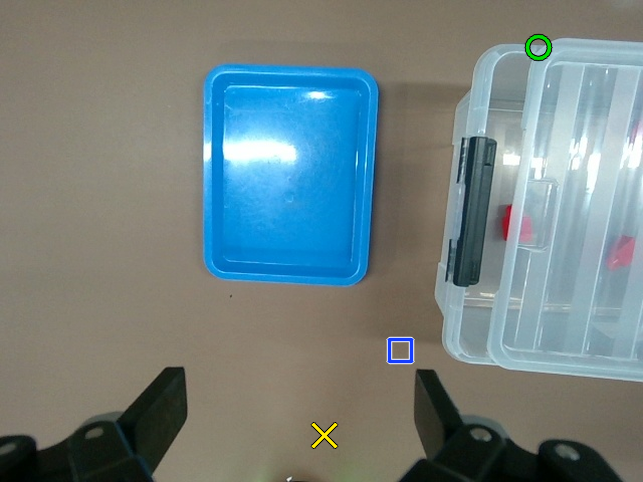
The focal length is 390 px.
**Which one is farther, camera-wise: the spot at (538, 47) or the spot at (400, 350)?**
Of the spot at (538, 47) and the spot at (400, 350), the more remote from the camera is the spot at (400, 350).

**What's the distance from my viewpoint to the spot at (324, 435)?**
In camera coordinates, the spot at (324, 435) has a depth of 70.7 cm.

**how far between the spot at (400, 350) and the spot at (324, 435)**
Between the spot at (400, 350) and the spot at (324, 435), the distance is 21.3 cm.

